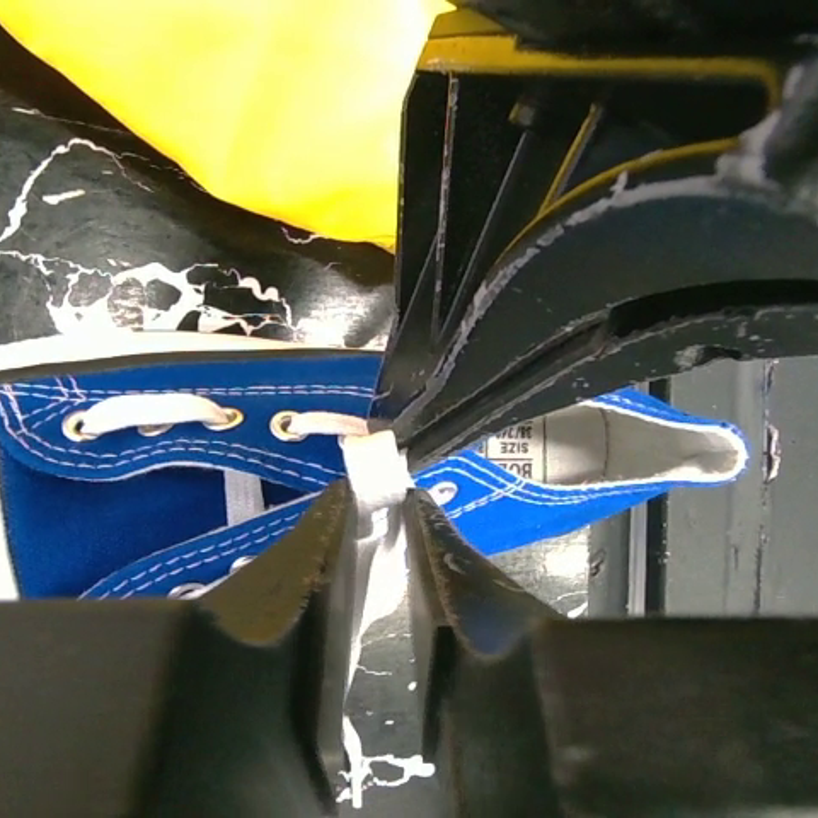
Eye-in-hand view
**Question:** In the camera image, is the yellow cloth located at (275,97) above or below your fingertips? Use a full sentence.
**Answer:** The yellow cloth located at (275,97) appears above the fingertips in the camera image.

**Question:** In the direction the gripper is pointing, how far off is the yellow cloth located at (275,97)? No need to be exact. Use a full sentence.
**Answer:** The approach-axis offset between the TCP and the yellow cloth located at (275,97) is 11cm.

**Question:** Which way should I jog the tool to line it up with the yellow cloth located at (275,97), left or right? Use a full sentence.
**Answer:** Compared with the jaws, the yellow cloth located at (275,97) is off to the left.

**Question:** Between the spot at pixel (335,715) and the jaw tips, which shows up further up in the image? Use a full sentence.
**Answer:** The jaw tips are further up in the image.

